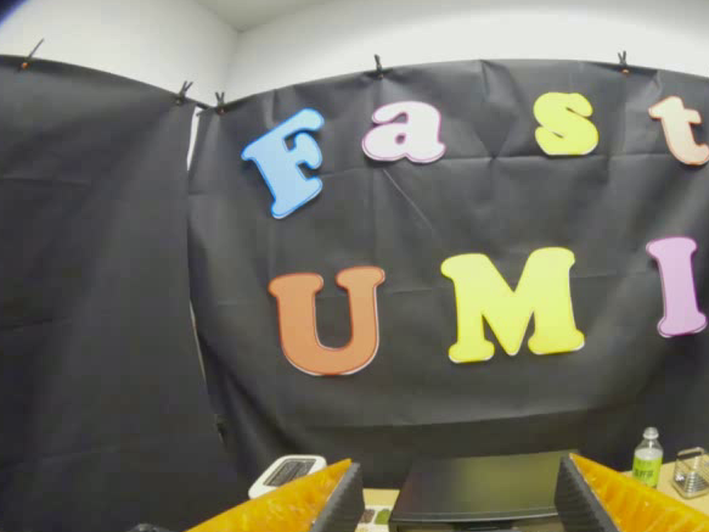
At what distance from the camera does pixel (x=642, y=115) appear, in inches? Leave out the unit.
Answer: 38
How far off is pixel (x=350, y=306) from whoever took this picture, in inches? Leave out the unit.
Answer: 42
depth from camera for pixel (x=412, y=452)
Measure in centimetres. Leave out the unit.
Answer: 93
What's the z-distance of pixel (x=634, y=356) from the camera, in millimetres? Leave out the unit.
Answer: 817
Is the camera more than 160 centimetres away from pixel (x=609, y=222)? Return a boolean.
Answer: False
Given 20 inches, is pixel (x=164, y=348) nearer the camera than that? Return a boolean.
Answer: False
